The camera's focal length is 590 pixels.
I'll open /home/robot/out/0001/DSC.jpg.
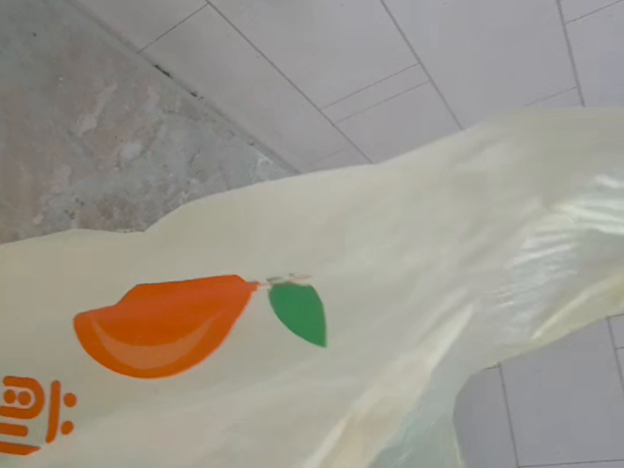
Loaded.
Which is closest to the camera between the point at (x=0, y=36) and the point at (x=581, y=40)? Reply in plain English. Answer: The point at (x=0, y=36) is nearer.
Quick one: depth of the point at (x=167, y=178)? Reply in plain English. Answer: Estimated at 21.0 inches.
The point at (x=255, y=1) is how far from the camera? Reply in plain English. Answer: I'd say 21.7 inches.
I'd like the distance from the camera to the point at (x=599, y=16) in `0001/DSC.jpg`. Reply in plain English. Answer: The point at (x=599, y=16) in `0001/DSC.jpg` sits about 25.9 inches away.
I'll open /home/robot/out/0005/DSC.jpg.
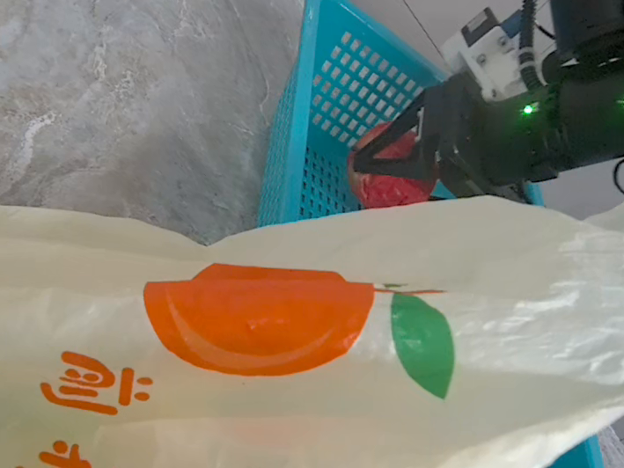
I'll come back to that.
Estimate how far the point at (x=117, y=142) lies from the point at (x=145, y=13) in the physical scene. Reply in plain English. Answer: The distance is about 6.1 inches.
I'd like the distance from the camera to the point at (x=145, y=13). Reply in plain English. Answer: Maybe 20.7 inches.
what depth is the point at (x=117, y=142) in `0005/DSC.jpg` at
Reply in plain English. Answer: The point at (x=117, y=142) in `0005/DSC.jpg` sits about 16.7 inches away.
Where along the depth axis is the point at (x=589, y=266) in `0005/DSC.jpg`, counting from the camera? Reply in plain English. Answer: That's 5.7 inches.
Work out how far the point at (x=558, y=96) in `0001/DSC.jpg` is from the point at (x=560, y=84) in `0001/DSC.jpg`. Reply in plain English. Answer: They're about 0.9 inches apart.
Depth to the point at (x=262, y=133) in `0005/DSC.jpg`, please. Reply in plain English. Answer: 21.3 inches.
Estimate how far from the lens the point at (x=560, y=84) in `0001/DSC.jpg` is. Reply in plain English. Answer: Roughly 29.7 inches from the viewpoint.
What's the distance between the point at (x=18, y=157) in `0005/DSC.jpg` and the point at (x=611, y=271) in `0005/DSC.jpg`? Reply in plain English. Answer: About 13.5 inches, straight-line.
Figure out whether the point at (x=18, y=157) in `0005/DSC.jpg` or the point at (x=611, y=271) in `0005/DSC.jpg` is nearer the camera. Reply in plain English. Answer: It's the point at (x=611, y=271) in `0005/DSC.jpg`.
